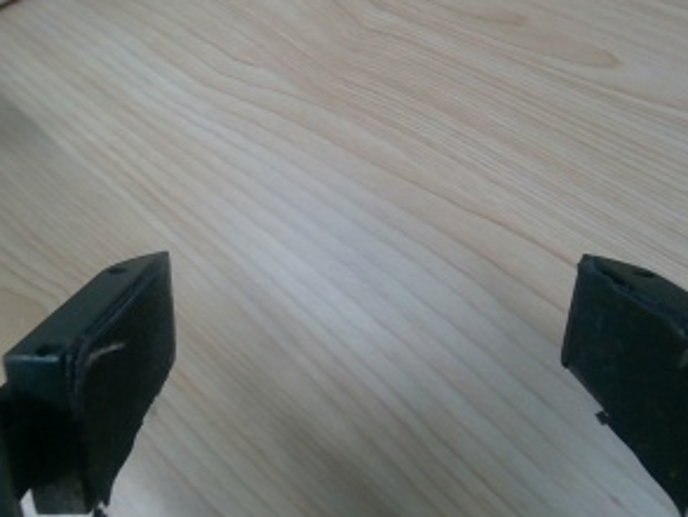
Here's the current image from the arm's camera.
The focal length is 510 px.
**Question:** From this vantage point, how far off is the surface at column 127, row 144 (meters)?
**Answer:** 0.186 m.

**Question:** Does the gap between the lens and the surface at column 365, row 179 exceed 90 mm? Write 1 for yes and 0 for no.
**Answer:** 1

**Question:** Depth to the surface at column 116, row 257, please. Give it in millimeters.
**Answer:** 159 mm.

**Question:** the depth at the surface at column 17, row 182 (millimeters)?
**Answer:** 177 mm.

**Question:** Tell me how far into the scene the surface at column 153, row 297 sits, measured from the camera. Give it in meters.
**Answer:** 0.085 m.

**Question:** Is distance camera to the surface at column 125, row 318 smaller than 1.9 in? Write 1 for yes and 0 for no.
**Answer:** 0

